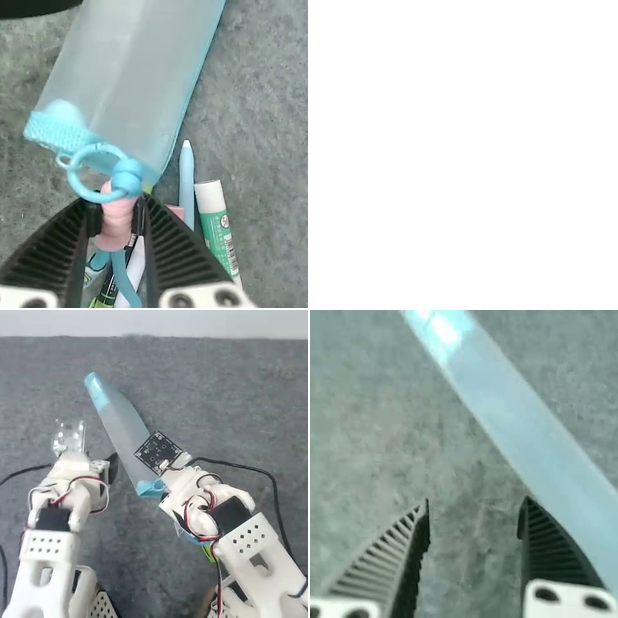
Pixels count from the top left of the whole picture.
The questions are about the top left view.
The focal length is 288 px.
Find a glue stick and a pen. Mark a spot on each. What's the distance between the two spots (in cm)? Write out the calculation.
Glue stick: at (215, 224), depth ≈ 20.7 cm
Pen: at (185, 186), depth ≈ 21.5 cm
Gap in the image plane ≈ 3.3 cm
Depth gap = 21.5 − 20.7 = 0.8 cm
Straight-line distance = √(gap in the image plane² + depth gap²) = √(3.3² + 0.8²) = 3.4 cm
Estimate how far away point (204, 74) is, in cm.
23.4
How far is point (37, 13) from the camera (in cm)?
21.5
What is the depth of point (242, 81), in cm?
24.0
